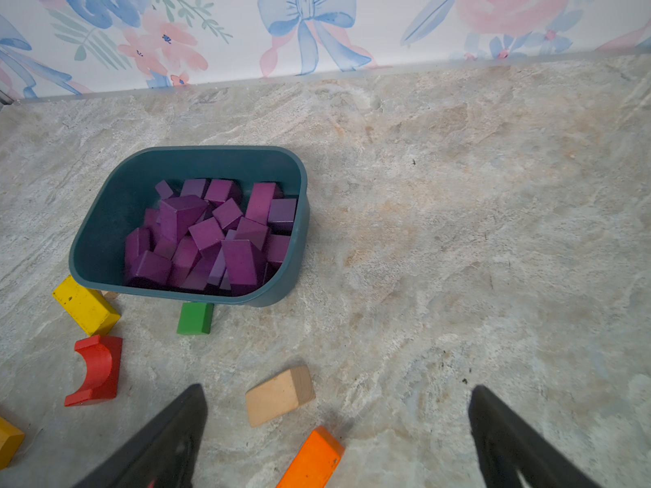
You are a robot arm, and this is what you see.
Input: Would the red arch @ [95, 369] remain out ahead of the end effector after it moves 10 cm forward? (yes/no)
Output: yes
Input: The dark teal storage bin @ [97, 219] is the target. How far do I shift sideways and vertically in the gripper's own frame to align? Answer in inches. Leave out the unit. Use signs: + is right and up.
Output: [-11.0, -1.1]
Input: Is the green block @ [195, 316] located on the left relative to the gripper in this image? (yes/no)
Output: yes
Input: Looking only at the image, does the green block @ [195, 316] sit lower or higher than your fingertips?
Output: higher
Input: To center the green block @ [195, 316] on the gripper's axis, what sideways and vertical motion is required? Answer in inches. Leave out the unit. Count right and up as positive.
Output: [-6.4, -4.4]
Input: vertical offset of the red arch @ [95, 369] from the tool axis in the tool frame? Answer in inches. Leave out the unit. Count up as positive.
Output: -6.1
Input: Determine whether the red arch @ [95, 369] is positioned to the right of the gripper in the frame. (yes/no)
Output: no
